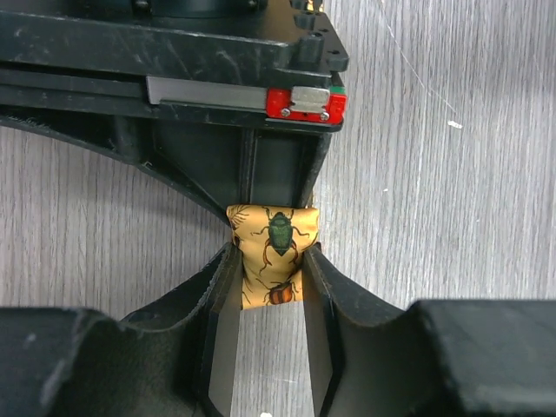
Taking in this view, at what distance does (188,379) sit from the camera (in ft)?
0.198

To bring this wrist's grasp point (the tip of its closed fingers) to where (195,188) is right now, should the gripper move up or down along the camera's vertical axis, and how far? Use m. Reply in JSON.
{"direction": "up", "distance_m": 0.026}

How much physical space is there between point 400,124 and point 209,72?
0.133 m

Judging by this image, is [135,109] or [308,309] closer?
[135,109]

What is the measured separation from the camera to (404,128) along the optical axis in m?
0.181

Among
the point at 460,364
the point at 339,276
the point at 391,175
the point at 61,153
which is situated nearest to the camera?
the point at 460,364

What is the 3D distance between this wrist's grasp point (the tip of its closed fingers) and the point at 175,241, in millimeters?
50

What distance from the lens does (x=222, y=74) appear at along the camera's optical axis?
7.6 cm

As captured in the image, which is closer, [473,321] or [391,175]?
[473,321]

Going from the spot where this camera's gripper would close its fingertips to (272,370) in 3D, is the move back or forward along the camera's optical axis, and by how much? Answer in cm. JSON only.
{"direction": "forward", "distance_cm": 2.6}

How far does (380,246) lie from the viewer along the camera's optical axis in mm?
181

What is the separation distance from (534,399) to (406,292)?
0.538ft

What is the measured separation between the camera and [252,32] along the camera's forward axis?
74 mm

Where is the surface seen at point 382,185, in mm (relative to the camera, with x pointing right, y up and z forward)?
(55, 13, 180)

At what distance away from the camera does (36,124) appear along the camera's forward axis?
0.095 metres

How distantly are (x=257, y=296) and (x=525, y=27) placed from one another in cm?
20.7

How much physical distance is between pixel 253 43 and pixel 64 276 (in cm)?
14.5

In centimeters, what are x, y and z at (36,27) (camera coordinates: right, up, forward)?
(-4.9, 3.7, 6.8)

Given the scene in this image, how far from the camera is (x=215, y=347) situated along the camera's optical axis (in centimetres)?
7.8

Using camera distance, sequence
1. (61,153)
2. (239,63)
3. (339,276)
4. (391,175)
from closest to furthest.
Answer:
(239,63), (339,276), (61,153), (391,175)

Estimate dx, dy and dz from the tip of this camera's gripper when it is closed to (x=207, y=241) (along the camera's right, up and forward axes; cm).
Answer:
(-3.2, 0.3, 1.9)

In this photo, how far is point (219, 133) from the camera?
0.110m

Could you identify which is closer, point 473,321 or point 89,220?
point 473,321

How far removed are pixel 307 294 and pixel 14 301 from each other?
0.138m

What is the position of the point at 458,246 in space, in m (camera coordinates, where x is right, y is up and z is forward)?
(0.099, -0.020, 0.188)

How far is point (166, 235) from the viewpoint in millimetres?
165

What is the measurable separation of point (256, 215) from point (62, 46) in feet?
0.256
